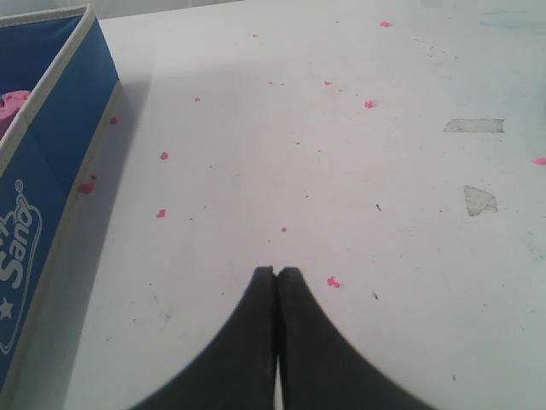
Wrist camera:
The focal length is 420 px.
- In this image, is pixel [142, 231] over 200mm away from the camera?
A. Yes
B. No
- A
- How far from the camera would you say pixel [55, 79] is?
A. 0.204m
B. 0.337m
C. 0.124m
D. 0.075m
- B
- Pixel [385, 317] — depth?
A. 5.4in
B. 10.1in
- B
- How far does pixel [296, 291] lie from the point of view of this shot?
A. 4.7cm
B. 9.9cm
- B
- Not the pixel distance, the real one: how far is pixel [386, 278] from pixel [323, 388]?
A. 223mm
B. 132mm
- A
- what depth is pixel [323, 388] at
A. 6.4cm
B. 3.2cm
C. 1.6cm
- A
